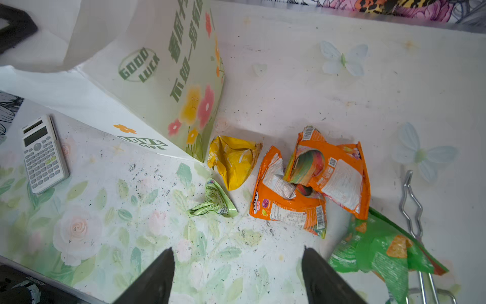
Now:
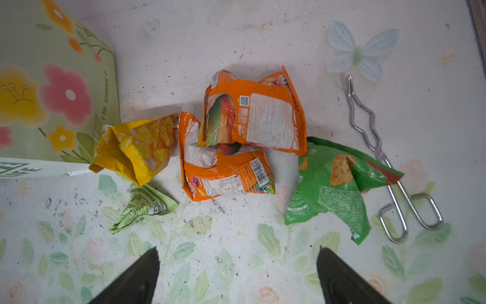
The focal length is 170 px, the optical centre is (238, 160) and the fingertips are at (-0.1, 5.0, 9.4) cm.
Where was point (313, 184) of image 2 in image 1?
[370, 247]
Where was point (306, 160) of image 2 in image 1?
[365, 225]
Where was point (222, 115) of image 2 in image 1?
[312, 165]
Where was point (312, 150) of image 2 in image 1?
[371, 219]
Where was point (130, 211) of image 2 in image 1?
[209, 205]
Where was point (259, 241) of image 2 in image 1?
[296, 272]
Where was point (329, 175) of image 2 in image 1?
[387, 246]
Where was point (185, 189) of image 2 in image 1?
[250, 203]
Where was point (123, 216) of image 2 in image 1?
[201, 206]
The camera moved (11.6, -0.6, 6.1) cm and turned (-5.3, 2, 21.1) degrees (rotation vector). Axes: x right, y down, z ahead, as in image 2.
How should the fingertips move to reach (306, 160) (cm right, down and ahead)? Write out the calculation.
In image 1: (365, 225)
Lens distortion: small
With the camera's turn undone = (365, 225) rotated by (5.3, -2, -21.1) degrees = (365, 160)
Shift in x = 365 - 306 = 59 px
Pixels from centre = 365 - 238 = 127 px
Depth = (focal length * move right - pixels from centre * move ahead) / shift = (170 * 11.6 - 127 * 6.1) / 59 = (1972 - 774.7) / 59 = 1197.3 / 59 = 20.3 cm
Right of the camera = (x - centre x) * depth / focal length = (306 - 238) * 20.3 / 170 = 8.1 cm
Down from the camera = (y - centre y) * depth / focal length = (160 - 160) * 20.3 / 170 = 0.0 cm
From the fingertips = (right, down, depth) - fingertips = (8.1, 0.0, 20.3) - (-0.1, 5.0, 9.4) = (8.2, -5.0, 10.9) cm
Between the fingers? no
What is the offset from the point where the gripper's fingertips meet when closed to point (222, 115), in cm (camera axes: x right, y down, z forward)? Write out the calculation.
In image 1: (312, 165)
Lens distortion: small
With the camera's turn undone = (312, 165) rotated by (5.3, -2, -21.1) degrees = (300, 124)
Shift in x = 300 - 222 = 78 px
Pixels from centre = 300 - 238 = 62 px
Depth = (focal length * move right - pixels from centre * move ahead) / shift = (170 * 11.6 - 62 * 6.1) / 78 = (1972 - 378.2) / 78 = 1593.8 / 78 = 20.4 cm
Right of the camera ~ -1.9 cm
Down from the camera ~ -5.1 cm
From the fingertips = (right, down, depth) - fingertips = (-1.9, -5.1, 20.4) - (-0.1, 5.0, 9.4) = (-1.8, -10.1, 11.0) cm
Between the fingers? no
